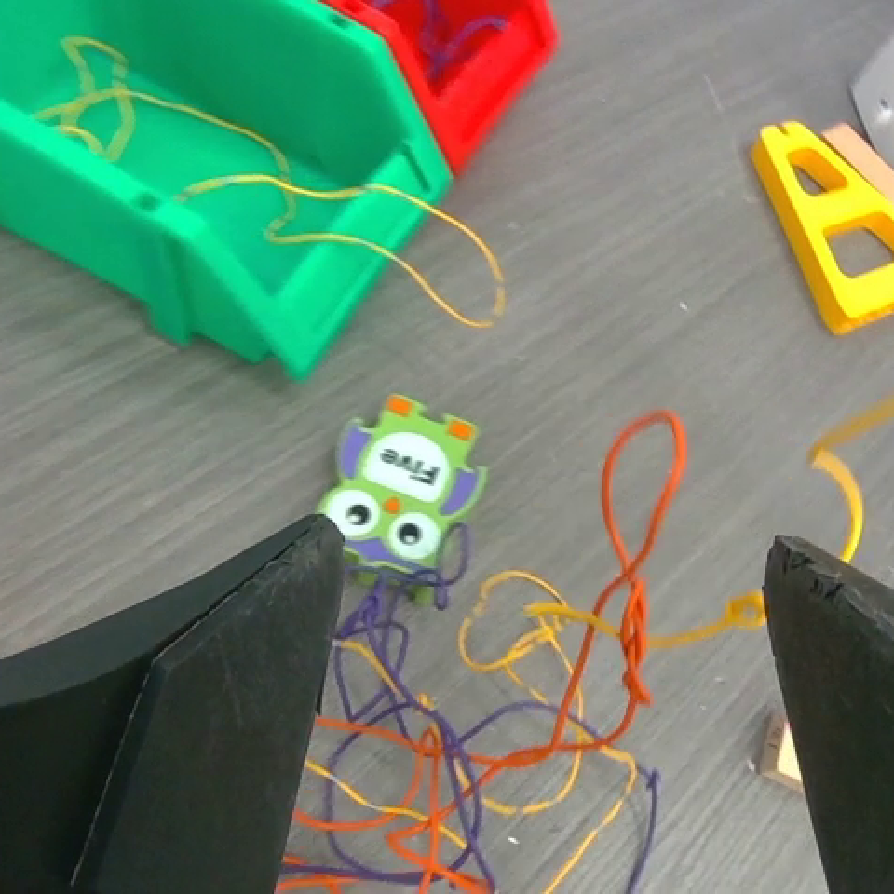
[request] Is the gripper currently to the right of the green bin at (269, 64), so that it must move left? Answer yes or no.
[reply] Yes.
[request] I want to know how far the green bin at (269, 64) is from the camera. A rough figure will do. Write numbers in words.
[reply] Three hundred twenty-five millimetres.
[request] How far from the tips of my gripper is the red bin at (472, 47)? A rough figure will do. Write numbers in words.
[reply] Three hundred thirty-six millimetres.
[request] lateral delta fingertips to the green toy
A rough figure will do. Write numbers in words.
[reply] Fifty-five millimetres to the left.
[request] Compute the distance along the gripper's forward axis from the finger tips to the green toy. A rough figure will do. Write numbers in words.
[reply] Ninety-four millimetres.
